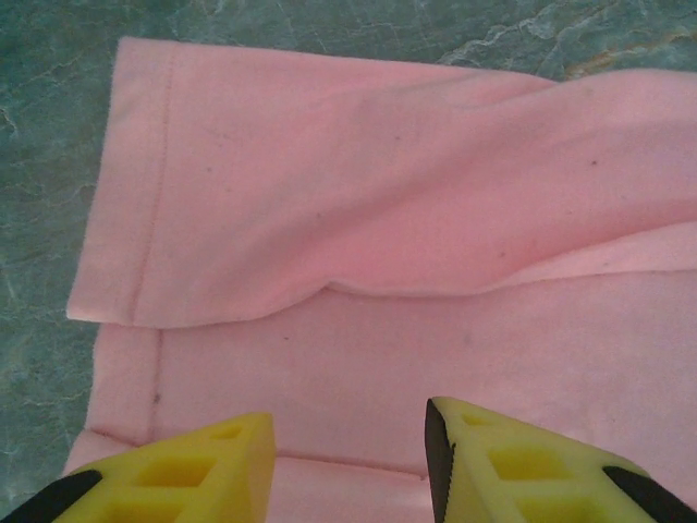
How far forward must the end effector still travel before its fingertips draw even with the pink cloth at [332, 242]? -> 80 millimetres
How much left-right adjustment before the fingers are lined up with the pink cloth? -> left: 6 millimetres
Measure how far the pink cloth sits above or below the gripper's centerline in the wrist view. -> up: 8 millimetres
